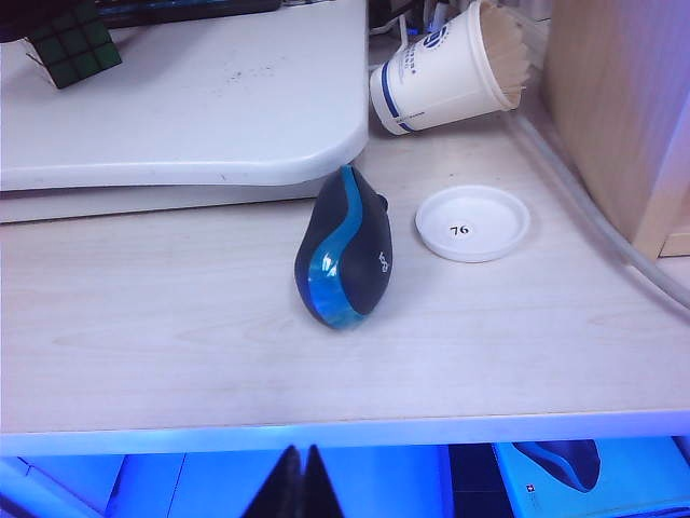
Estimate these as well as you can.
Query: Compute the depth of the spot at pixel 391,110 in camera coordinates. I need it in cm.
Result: That's 36.2 centimeters.
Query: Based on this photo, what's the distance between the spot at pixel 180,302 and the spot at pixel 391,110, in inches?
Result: Roughly 7.9 inches.
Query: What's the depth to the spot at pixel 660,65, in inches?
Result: That's 8.8 inches.
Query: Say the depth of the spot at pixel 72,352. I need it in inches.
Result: It's about 10.9 inches away.
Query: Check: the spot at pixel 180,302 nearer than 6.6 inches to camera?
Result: nope
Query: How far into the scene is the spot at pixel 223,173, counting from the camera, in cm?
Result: Its depth is about 29.6 centimeters.
